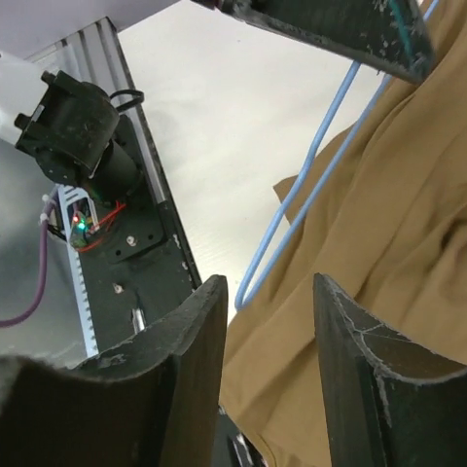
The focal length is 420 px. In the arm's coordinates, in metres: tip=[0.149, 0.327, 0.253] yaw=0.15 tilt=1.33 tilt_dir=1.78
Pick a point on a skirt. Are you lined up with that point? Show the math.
Skirt: pixel (408, 224)
Going straight down, the gripper lands at: (336, 368)
Error right in the picture ~ 0.067 m
Error up in the picture ~ 0.088 m
Picture right, in the arm's axes = (cos(yaw), sin(yaw)) = (cos(0.15), sin(0.15)) = (0.989, 0.149)
Picture up, in the arm's axes = (-sin(yaw), cos(yaw)) = (-0.149, 0.989)
Move = error right * picture right + error up * picture up = 0.067 * (0.989, 0.149) + 0.088 * (-0.149, 0.989) = (0.053, 0.097) m
New position = tip + move = (0.149, 0.327) + (0.053, 0.097) = (0.202, 0.424) m
Distance to move = sqrt(0.053**2 + 0.097**2) = 0.111 m
Lined up (within 0.02 m)? 0.111 >= 0.02, so no
